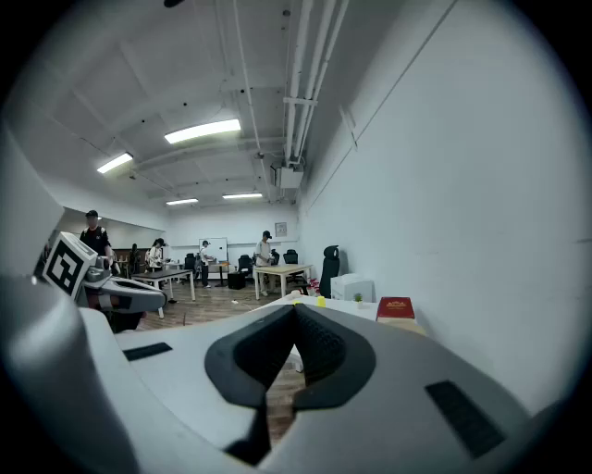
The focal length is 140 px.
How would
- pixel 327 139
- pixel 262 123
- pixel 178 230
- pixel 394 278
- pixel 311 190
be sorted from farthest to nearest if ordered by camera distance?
pixel 178 230, pixel 311 190, pixel 262 123, pixel 327 139, pixel 394 278

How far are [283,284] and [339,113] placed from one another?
284.4cm

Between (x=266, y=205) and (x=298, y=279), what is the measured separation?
312.4cm

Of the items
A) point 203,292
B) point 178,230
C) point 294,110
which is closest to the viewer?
point 294,110

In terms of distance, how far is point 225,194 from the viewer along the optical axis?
4029 mm

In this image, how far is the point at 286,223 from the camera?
554.2 centimetres

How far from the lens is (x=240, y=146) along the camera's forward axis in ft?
8.812

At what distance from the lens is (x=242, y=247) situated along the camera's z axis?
5.285 metres

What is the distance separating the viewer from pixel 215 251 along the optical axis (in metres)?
4.993

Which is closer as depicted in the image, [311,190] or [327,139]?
[327,139]

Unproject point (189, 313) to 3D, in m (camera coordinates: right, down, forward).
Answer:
(-2.047, 1.508, 2.156)

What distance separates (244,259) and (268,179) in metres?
2.930

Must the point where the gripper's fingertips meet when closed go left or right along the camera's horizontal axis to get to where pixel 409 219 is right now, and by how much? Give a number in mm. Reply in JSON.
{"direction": "right", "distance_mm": 722}

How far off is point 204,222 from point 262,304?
4.316 meters

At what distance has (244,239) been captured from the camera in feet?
17.397

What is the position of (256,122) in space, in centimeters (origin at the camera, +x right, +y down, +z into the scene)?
(-74.1, -223.1, 228.0)

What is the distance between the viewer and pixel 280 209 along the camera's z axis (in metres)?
5.584

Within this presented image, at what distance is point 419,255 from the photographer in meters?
0.662

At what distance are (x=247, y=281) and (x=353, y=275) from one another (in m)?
4.395

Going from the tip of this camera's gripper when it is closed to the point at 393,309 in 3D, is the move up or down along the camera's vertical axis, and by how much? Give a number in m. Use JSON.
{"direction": "down", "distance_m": 0.323}

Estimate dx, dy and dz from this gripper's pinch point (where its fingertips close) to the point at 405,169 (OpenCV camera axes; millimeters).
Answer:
(713, -473, 600)

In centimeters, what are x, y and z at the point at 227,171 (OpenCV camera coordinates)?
(-193.3, -184.9, 361.8)

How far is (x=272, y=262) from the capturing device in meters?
3.602

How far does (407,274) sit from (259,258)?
10.195 ft

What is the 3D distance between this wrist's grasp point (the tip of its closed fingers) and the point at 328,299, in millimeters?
999

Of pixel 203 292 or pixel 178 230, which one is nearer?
pixel 203 292

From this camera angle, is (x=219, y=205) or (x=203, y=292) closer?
(x=203, y=292)
